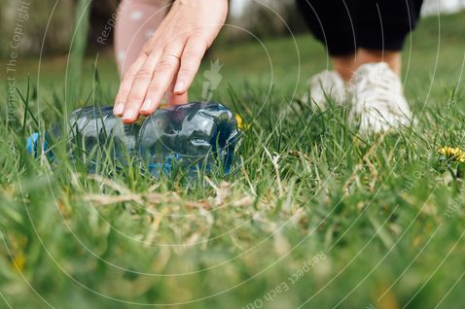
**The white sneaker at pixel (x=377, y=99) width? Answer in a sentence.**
I'd estimate 0.10 m.

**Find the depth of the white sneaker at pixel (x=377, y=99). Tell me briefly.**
Roughly 1.49 m.

